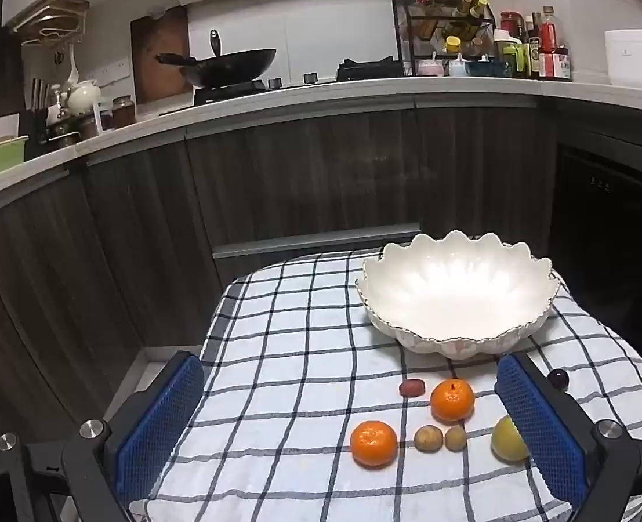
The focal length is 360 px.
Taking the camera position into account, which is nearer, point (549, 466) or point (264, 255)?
point (549, 466)

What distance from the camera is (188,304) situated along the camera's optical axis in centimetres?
106.5

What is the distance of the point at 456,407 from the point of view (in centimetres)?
31.4

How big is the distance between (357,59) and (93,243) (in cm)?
115.5

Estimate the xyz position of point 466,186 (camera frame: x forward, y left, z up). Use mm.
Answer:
(887, -390, 201)

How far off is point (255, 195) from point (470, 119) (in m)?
0.594

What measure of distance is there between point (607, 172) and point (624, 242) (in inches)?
6.39

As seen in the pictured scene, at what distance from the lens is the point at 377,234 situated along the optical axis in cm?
94.8

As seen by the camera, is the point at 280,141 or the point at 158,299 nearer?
the point at 280,141

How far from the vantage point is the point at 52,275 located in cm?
73.6

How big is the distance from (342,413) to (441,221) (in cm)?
70.5

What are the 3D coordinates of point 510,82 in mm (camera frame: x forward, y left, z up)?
(728, -475, 457)

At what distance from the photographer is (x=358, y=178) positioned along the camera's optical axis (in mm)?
887

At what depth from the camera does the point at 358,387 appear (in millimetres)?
399

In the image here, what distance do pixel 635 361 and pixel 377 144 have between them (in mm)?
733

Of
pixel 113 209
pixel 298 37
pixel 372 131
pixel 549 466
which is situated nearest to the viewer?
pixel 549 466

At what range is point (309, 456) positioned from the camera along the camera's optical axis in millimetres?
316

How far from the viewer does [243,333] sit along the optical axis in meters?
0.516

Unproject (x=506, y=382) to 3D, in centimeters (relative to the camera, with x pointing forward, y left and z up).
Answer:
(9.8, -5.8, -3.9)

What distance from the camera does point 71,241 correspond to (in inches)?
32.57

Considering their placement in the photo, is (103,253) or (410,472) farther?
(103,253)

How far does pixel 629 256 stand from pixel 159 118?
116.1cm

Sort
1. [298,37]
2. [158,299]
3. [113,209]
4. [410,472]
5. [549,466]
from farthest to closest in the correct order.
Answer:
[298,37] → [158,299] → [113,209] → [410,472] → [549,466]
